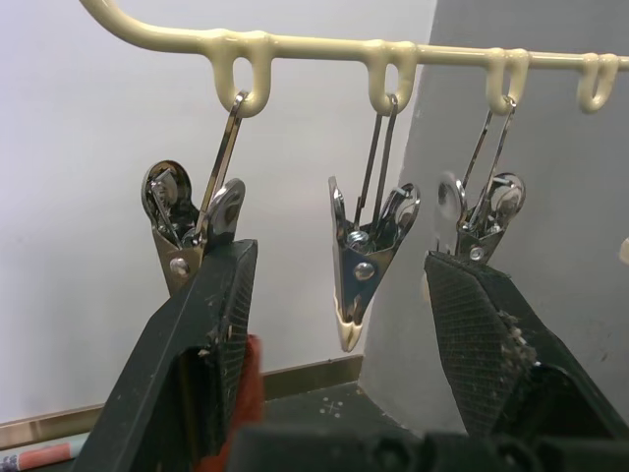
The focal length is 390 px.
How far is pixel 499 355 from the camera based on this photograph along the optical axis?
0.068 metres

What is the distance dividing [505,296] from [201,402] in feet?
0.194

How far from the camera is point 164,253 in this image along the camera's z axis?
97mm

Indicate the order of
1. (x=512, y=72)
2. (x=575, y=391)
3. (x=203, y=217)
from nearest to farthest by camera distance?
(x=575, y=391) < (x=203, y=217) < (x=512, y=72)

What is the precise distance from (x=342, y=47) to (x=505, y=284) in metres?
0.084

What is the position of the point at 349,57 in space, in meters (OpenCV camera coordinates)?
(0.011, -0.053, 0.116)

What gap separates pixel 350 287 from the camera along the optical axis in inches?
4.65

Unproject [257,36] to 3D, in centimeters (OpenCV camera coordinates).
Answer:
(-1.4, -5.1, 9.9)

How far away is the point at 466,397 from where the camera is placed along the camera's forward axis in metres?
0.076

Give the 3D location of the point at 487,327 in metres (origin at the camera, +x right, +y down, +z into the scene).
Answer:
(0.033, 0.017, 0.072)

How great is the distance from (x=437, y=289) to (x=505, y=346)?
2.9cm

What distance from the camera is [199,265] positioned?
9.2cm

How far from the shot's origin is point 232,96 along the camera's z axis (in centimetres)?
12.1

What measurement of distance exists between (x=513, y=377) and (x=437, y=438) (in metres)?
0.025

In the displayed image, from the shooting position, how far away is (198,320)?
2.63 inches

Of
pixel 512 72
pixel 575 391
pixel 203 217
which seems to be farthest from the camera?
pixel 512 72

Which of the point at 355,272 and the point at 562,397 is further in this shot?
the point at 355,272

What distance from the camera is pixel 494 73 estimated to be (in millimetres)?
149

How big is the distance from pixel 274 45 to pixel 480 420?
99mm

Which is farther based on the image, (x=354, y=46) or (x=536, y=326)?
(x=354, y=46)

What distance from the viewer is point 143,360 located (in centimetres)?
6.1

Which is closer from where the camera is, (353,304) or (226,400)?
(226,400)
